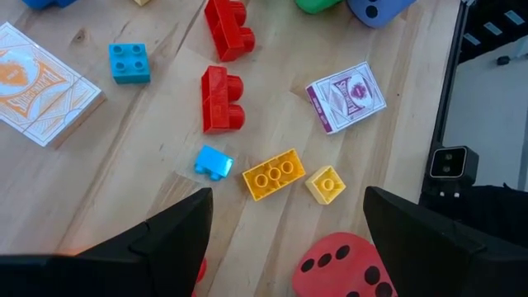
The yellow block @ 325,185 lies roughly 20.8 cm from the fingertips.
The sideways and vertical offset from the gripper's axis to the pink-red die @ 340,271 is 5.6 cm right and 12.8 cm down.
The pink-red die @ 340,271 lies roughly 16.8 cm from the fingertips.
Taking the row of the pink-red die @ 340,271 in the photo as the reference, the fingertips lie above it.
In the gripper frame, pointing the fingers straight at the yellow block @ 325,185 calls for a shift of 5.7 cm right and 8.7 cm down.
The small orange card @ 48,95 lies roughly 23.6 cm from the fingertips.
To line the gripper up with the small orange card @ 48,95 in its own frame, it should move 19.6 cm left and 2.3 cm up.
